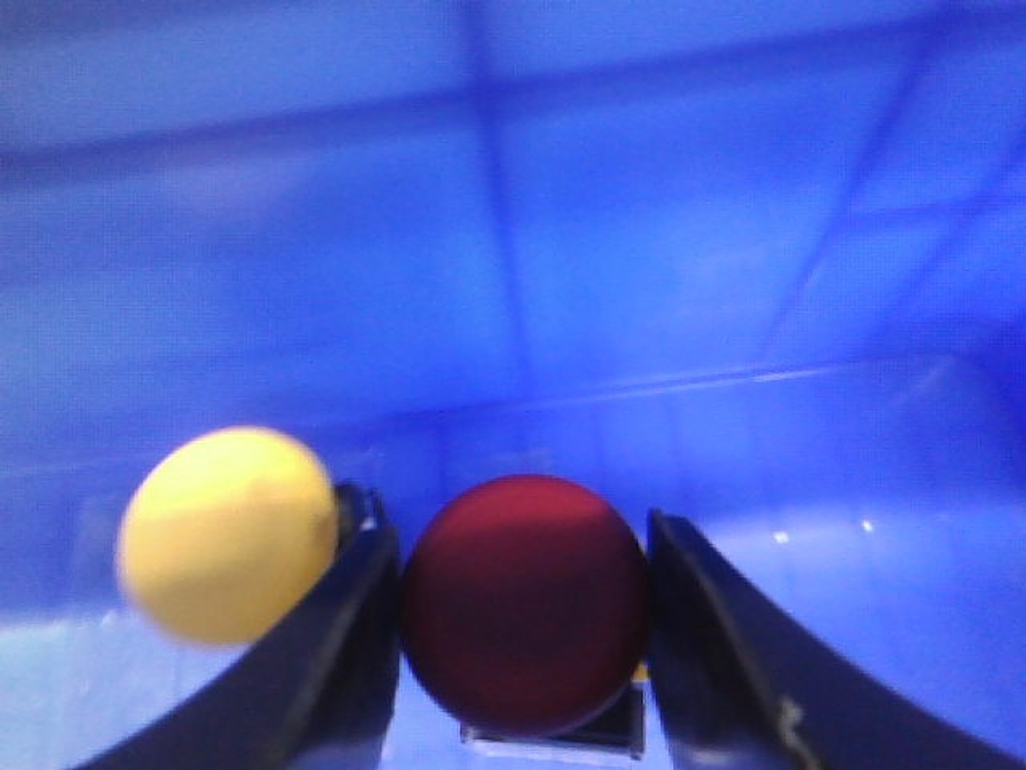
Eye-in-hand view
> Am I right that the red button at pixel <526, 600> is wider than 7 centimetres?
No
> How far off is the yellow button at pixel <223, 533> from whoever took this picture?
13.5 centimetres
